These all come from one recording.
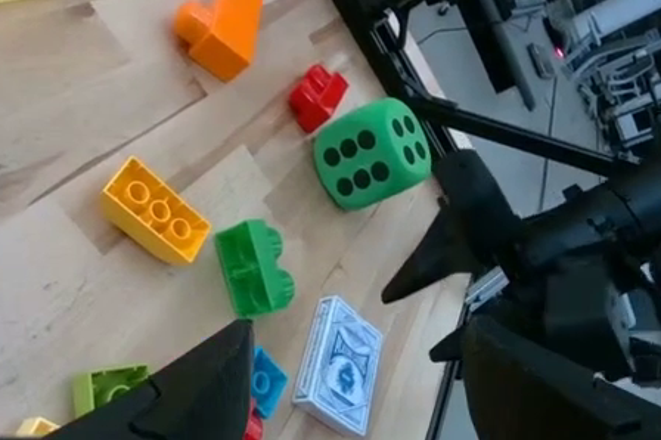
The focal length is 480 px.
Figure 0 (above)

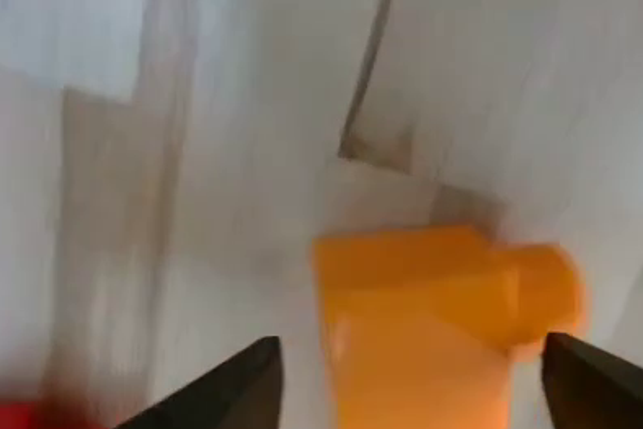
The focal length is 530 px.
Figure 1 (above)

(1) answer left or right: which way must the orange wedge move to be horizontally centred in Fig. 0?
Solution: right
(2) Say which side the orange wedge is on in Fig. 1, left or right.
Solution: right
